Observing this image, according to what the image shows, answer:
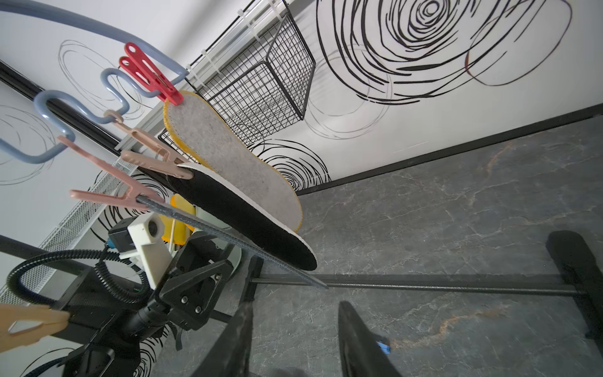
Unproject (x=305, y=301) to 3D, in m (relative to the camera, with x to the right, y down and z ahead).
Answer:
(0.021, 0.227, 0.453)

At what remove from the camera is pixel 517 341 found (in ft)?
0.83

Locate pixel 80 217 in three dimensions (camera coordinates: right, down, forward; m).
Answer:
(-0.619, 0.079, 0.605)

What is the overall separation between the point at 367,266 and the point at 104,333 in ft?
1.32

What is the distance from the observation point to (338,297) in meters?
0.41

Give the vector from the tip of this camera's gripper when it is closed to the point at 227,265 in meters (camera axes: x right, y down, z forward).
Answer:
(-0.082, 0.037, 0.159)

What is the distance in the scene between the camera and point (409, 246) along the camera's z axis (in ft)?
1.26

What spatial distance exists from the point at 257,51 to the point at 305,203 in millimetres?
378

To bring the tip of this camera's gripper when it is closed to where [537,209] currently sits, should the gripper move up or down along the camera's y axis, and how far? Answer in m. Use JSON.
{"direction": "up", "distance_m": 0.022}

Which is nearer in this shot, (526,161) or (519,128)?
(526,161)

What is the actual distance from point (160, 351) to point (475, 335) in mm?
809

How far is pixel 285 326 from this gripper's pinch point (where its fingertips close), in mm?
418

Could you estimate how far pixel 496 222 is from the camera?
32.8cm

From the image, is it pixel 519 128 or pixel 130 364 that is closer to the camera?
pixel 130 364

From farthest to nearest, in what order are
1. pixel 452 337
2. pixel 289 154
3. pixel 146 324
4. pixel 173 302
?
pixel 289 154, pixel 452 337, pixel 146 324, pixel 173 302

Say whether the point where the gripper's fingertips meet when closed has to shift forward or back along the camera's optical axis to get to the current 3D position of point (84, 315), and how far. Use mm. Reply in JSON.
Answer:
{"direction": "forward", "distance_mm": 146}

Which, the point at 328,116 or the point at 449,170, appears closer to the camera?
the point at 449,170

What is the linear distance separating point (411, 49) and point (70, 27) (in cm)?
69.2

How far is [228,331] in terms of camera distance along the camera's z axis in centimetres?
7.3

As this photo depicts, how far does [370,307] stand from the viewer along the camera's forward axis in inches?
14.57

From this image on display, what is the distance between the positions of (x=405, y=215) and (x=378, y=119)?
207mm

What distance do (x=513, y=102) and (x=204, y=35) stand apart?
1.942 ft

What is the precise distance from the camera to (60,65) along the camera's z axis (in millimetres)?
525

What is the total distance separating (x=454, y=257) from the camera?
335 mm

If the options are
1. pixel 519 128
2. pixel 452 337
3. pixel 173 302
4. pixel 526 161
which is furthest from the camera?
pixel 519 128

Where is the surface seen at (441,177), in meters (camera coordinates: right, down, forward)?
(0.291, -0.020, 0.419)

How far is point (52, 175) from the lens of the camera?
23.55 inches
